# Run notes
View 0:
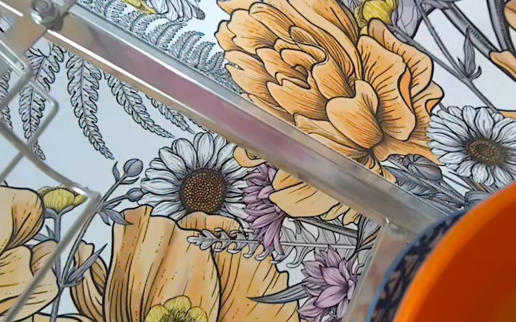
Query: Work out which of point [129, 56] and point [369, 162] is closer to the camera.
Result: point [129, 56]
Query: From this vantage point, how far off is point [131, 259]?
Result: approx. 54.5 centimeters
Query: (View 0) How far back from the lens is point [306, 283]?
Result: approx. 53.9 centimeters
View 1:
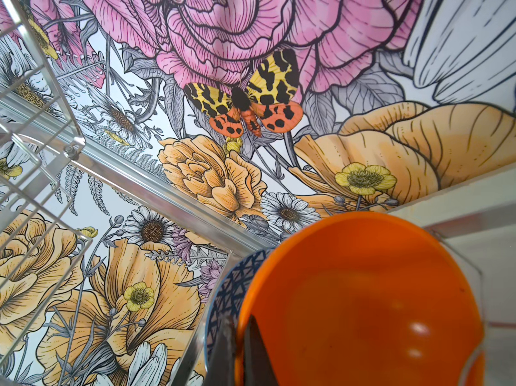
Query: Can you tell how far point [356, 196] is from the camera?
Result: approx. 31.4 centimeters
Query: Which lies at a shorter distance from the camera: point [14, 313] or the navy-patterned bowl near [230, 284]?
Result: the navy-patterned bowl near [230, 284]
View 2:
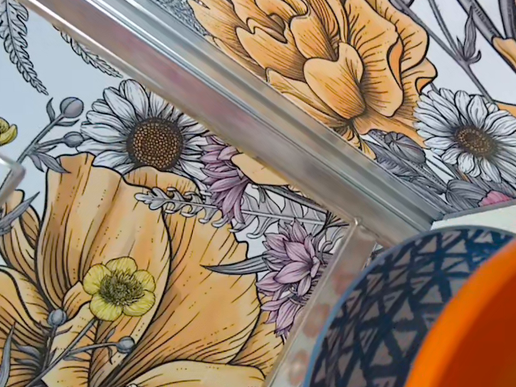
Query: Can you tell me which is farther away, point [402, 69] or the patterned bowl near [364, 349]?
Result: point [402, 69]
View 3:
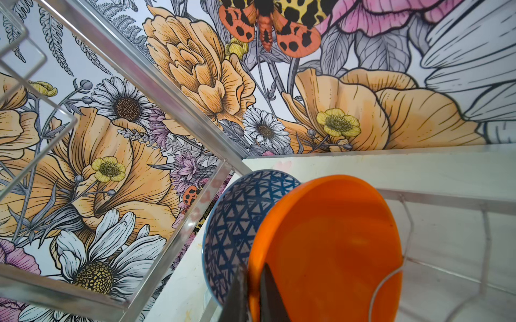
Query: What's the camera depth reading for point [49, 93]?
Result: approx. 36.8 centimeters
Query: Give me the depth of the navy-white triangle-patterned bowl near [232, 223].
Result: approx. 13.8 centimeters
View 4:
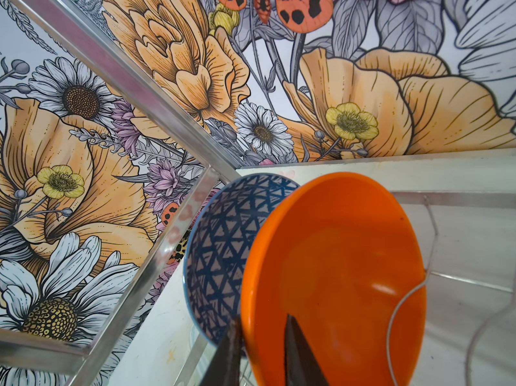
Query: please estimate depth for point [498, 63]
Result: approx. 15.6 centimeters
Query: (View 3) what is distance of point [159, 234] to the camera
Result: approx. 48.8 centimeters
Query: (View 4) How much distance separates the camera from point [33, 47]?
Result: approx. 37.9 centimeters
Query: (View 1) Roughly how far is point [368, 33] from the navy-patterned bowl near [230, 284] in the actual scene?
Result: approx. 19.8 centimeters
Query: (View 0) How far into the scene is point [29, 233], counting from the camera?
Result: approx. 55.1 centimeters
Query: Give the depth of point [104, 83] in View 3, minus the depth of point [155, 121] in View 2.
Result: -15.3 centimeters
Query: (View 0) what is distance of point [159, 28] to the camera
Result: approx. 54.0 centimeters
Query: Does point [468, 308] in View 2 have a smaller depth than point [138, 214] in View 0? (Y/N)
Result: Y
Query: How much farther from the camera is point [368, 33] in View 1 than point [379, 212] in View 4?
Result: 5.3 centimeters
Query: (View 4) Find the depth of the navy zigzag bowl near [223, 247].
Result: approx. 13.3 centimeters
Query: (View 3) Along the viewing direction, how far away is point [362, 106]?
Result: approx. 22.8 centimeters
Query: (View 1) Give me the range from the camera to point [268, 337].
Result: approx. 10.1 centimeters
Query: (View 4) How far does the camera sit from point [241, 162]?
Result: approx. 57.7 centimeters
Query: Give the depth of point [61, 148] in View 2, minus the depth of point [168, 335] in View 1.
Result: 10.2 centimeters
